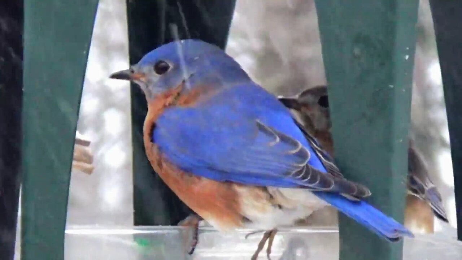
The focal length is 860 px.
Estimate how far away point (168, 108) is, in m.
0.450
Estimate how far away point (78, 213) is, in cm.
59.3
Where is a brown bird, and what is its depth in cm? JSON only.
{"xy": [417, 166], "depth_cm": 49.8}
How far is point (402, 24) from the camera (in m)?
0.371
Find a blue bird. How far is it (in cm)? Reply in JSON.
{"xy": [237, 146], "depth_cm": 41.1}
